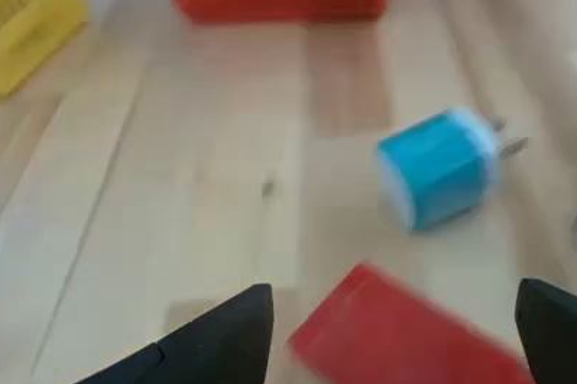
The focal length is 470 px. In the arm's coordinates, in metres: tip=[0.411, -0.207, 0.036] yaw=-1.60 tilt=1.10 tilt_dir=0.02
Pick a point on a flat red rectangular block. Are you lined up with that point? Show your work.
Flat red rectangular block: pixel (414, 364)
Where the gripper would land if lowered vertically: (405, 347)
Gap right in the image ≈ 0.001 m
Gap up in the image ≈ -0.005 m
Image right, in the arm's axes = (cos(yaw), sin(yaw)) = (cos(-1.60), sin(-1.60)) = (-0.029, -1.000)
Image up, in the arm's axes = (-sin(yaw), cos(yaw)) = (1.000, -0.029)
Move = gap right × image right + gap up × image up = 0.001 × (-0.029, -1.000) + (-0.005) × (1.000, -0.029) = (-0.005, -0.001) m
New position = tip + move = (0.411, -0.207) + (-0.005, -0.001) = (0.406, -0.208) m
Distance to move = √((-0.005)² + (-0.001)²) = 0.005 m
Lined up (within 0.02 m)? 0.005 < 0.02, so yes
